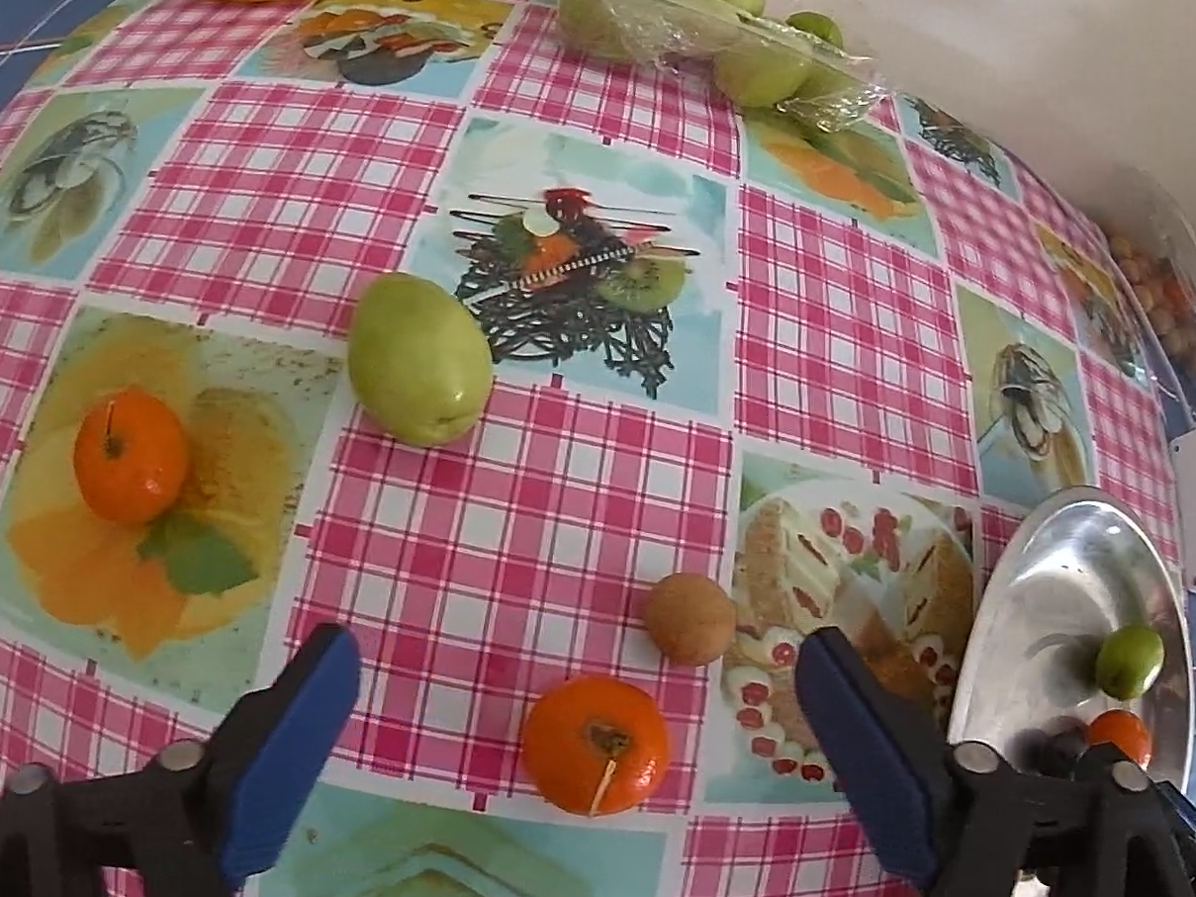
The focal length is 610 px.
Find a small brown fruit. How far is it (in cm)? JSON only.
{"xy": [689, 617], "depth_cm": 15.5}
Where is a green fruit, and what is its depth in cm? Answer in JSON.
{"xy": [419, 360], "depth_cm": 14.9}
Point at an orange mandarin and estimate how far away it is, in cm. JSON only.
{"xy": [598, 744], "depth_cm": 12.9}
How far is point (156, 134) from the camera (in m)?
0.195
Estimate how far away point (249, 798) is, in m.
0.062
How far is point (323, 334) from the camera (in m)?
0.182
